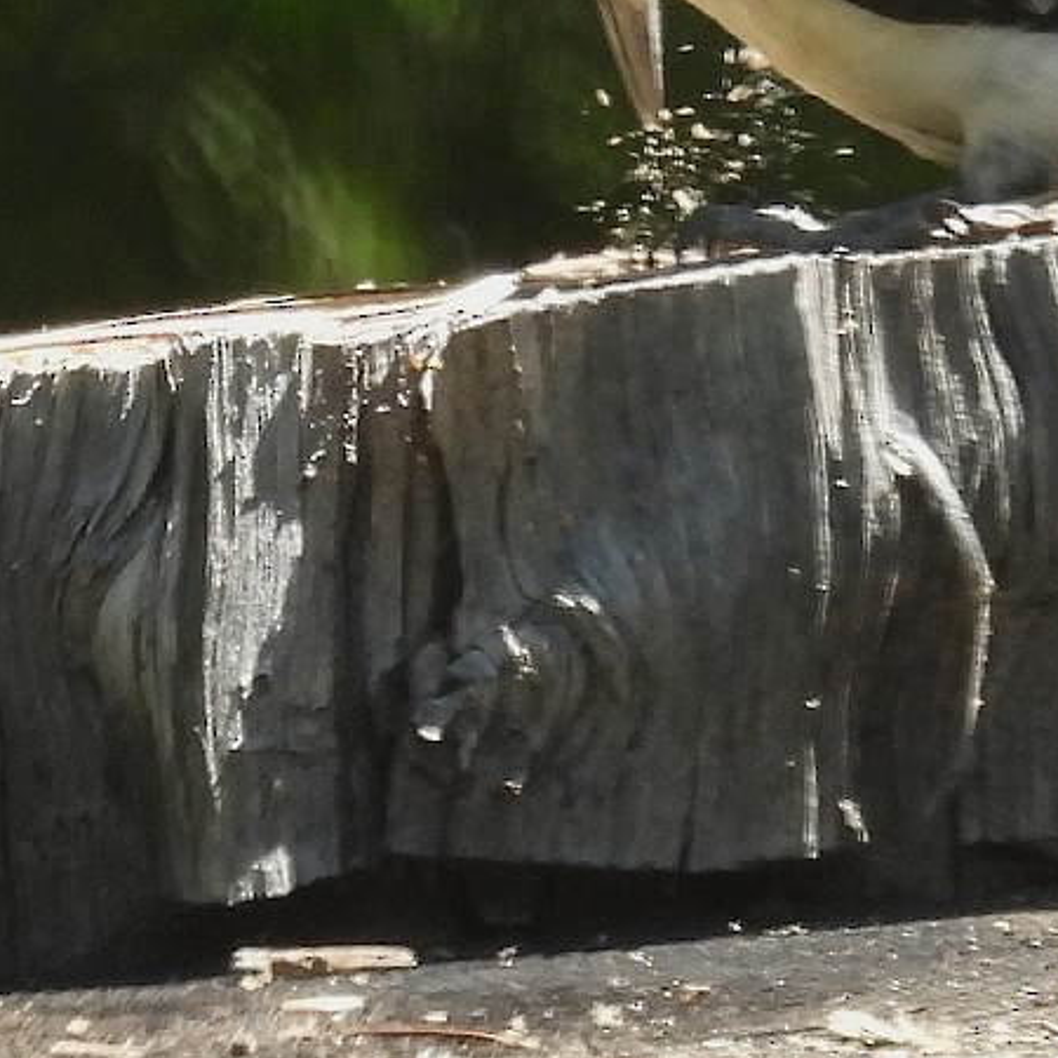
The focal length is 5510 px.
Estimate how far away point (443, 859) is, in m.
0.784
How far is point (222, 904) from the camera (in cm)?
77.8
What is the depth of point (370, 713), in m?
0.784
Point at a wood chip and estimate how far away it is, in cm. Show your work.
Pixel: (320, 960)
Edge pixels: (233, 962), (419, 960)
Apparent span = sqrt((419 - 233)**2 + (962 - 960)**2) = 186 px
Actual span ~ 2.6 cm
Depth = focal length * actual span / apparent span = 5510 * 2.6 / 186 = 77.0 cm
